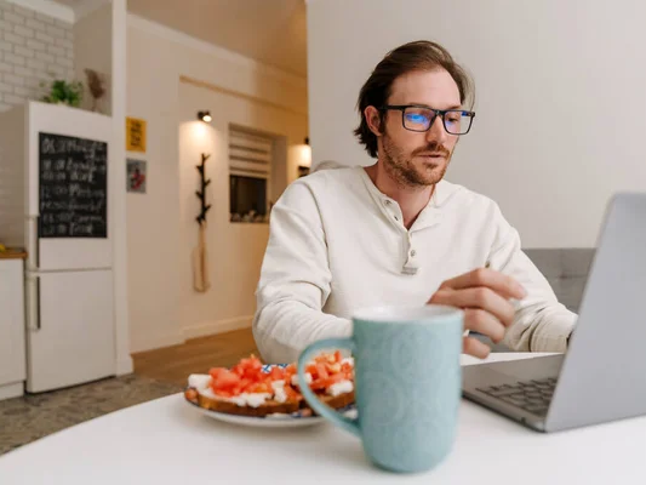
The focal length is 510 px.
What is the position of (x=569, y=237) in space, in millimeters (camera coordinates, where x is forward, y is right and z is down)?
(2501, 1201, -27)

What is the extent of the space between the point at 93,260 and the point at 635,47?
131 inches

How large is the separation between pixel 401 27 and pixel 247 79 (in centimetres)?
273

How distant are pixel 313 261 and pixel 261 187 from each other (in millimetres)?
4878

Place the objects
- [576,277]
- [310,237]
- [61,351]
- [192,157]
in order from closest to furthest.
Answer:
[310,237] → [576,277] → [61,351] → [192,157]

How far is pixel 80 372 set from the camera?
11.0 feet

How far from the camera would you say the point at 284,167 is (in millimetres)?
6017

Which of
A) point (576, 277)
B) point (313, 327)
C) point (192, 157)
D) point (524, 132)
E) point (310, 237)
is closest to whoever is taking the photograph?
point (313, 327)

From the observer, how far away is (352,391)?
0.51 meters

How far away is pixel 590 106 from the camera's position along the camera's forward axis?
2.43m

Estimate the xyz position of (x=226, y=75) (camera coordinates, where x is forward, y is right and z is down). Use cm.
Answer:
(520, -99, -170)

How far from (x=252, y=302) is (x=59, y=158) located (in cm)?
292

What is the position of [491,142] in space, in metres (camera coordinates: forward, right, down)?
(2.73, 0.90, -0.53)

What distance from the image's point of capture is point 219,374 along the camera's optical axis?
561 mm

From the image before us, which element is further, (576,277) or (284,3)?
(284,3)

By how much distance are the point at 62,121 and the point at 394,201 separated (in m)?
2.81

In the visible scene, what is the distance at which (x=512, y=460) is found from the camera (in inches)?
17.5

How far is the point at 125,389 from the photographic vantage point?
10.6 ft

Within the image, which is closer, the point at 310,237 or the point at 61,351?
the point at 310,237

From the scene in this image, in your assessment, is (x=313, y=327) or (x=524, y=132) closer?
(x=313, y=327)

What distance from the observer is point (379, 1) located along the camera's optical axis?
316 centimetres

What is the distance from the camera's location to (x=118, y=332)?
11.9 feet

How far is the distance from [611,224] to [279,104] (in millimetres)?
5732
